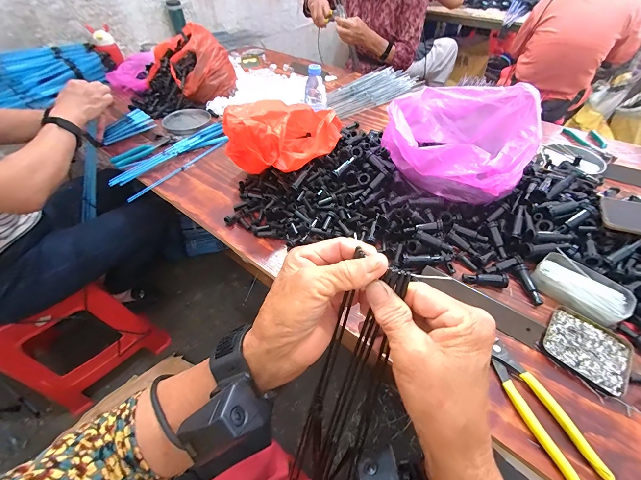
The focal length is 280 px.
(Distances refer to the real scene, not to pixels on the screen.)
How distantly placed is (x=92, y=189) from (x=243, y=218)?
56.7 cm

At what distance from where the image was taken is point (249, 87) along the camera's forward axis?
93.4 cm

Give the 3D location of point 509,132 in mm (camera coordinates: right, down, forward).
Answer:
(356, -204, 524)

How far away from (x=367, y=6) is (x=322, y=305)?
1427 millimetres

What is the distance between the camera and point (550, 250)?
0.455 meters

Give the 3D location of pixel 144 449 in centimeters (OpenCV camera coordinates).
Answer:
(-14.4, 17.1, 22.7)

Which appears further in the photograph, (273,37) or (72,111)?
(273,37)

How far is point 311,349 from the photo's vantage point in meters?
0.216

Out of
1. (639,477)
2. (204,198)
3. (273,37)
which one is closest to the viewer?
(639,477)

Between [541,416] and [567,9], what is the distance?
1.517 meters

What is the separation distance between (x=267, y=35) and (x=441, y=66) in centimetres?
107.7

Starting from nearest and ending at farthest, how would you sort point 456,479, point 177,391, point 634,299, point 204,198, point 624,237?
point 456,479 < point 177,391 < point 634,299 < point 624,237 < point 204,198

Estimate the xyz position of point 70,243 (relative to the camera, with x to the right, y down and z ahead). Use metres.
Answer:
(-0.648, 0.008, 0.721)

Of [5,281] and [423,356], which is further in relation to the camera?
[5,281]

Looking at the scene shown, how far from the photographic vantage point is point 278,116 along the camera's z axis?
518 millimetres

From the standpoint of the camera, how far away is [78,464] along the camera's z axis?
21.1cm

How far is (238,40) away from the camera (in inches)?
59.46

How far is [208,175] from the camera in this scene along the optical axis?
674mm

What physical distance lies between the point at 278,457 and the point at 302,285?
52.0cm

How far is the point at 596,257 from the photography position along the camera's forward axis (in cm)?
43.0

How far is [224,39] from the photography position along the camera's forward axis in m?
1.431

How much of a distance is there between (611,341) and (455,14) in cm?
196.1

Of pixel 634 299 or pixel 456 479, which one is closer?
pixel 456 479
